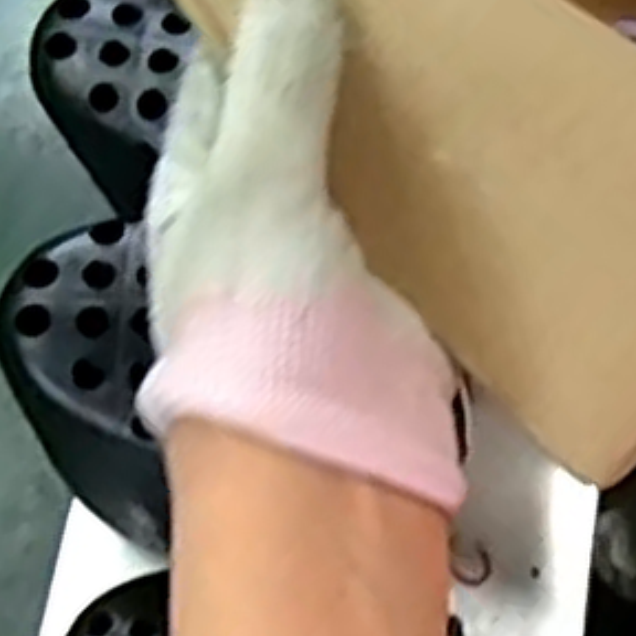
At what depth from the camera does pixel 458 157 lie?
0.963ft

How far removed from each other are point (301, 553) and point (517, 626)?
1.162 ft

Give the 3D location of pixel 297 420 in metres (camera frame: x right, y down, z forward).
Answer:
(-0.004, 0.019, 0.259)

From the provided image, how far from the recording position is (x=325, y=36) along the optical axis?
0.948 ft

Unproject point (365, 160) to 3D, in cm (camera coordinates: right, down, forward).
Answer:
(1.1, -3.6, 30.2)

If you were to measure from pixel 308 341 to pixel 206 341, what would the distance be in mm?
19

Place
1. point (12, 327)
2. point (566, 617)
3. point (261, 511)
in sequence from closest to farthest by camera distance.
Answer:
point (261, 511)
point (12, 327)
point (566, 617)

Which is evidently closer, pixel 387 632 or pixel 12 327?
pixel 387 632

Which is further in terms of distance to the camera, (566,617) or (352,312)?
(566,617)

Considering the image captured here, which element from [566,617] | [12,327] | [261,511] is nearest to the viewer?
[261,511]

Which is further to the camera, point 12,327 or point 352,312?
point 12,327

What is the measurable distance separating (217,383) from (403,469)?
42mm

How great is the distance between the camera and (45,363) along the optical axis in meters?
0.45

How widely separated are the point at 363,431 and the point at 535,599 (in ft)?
1.16

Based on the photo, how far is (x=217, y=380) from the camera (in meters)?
0.26

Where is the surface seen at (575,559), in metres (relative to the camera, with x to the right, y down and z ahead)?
(0.114, 0.108, 0.594)

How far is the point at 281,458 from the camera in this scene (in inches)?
10.27

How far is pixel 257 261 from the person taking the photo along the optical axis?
0.26 metres

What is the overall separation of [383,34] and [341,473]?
0.327 ft

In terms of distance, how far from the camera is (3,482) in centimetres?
65.9

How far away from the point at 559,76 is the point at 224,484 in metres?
0.11

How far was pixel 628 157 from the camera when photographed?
0.911 feet

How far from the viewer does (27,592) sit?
0.63 metres
